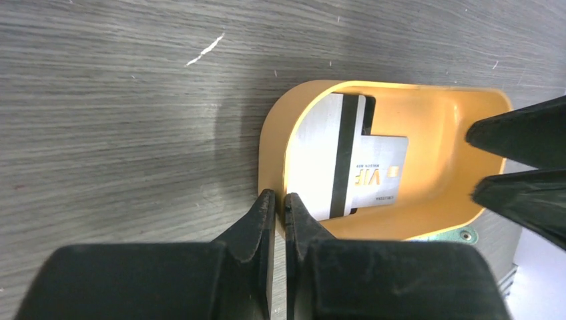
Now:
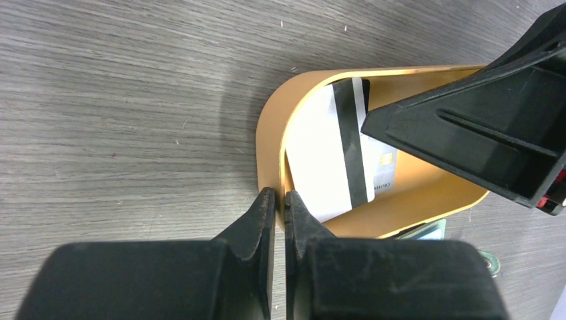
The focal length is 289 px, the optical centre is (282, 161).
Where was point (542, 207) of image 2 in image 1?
moved
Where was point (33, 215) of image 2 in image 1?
hidden
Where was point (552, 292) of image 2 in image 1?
[512, 237]
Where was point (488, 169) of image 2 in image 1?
moved
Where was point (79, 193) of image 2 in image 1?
hidden
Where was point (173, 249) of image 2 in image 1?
on the gripper
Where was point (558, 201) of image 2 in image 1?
moved
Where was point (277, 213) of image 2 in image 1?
on the gripper
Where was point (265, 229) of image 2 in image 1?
on the gripper
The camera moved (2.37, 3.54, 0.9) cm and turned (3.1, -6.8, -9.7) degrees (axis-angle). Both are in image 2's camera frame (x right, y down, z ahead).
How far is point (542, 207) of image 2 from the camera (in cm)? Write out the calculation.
Same point in image 1: it moved, so can't triangulate
Depth by eye: about 13.1 cm
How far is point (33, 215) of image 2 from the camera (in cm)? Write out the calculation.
Same point in image 1: hidden, so can't triangulate
Depth by eye: about 13.3 cm
